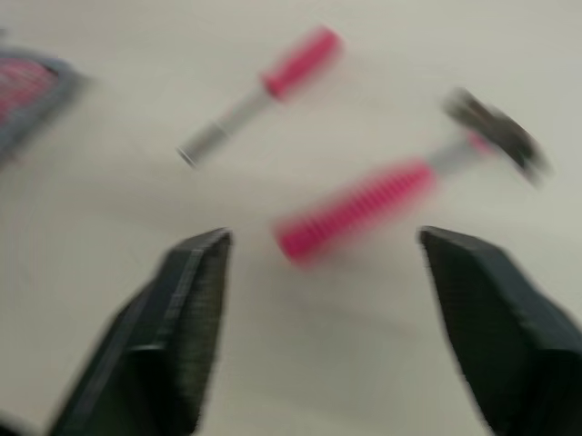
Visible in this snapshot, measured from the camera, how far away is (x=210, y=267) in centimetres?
7.8

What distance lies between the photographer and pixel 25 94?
267 millimetres

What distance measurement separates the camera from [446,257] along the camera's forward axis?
86 mm

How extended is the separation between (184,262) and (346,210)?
0.122 meters

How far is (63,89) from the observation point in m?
0.281

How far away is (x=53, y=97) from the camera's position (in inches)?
10.79

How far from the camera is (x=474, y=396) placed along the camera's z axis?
2.86 inches

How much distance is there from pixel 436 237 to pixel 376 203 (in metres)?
0.094

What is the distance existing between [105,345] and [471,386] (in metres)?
0.072

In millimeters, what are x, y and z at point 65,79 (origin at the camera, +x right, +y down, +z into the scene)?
(-183, -111, 287)

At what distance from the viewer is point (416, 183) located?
0.194 metres

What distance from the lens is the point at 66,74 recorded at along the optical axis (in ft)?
0.953

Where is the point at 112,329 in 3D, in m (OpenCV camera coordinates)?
(-0.031, 0.020, 0.062)

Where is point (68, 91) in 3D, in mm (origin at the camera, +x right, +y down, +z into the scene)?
(-175, -99, 280)

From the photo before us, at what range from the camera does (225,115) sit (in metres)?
0.268
